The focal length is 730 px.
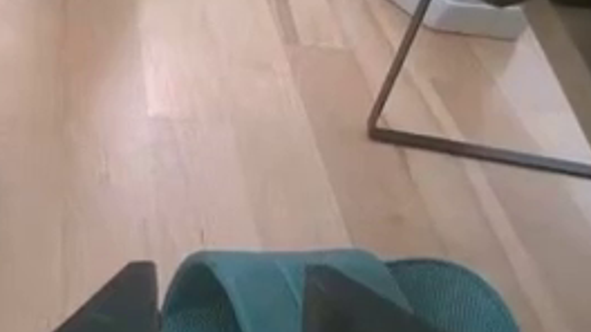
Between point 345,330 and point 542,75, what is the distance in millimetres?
480

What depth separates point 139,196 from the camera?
0.355 meters

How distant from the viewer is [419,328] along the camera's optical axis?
0.091 meters

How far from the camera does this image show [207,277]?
0.263 meters

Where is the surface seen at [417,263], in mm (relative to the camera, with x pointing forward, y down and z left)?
(322, 42, -50)

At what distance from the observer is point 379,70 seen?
494 millimetres

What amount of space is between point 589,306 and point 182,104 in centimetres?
23.3

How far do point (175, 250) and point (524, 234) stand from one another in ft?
0.617

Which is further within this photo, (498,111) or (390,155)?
(498,111)

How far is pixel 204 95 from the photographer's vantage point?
1.402 ft

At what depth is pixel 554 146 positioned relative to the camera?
476mm

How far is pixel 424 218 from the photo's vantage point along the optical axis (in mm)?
397

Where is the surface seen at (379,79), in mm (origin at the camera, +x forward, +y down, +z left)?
(485, -55, -51)

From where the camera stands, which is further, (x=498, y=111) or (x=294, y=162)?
(x=498, y=111)

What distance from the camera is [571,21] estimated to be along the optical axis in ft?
0.831

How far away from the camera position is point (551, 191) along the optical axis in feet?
1.446

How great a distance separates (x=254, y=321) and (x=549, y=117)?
1.059ft

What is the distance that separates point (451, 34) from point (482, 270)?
22.7 cm

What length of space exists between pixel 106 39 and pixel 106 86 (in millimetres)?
49

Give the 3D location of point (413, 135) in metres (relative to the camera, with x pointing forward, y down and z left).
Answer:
(0.445, -0.017, -0.066)
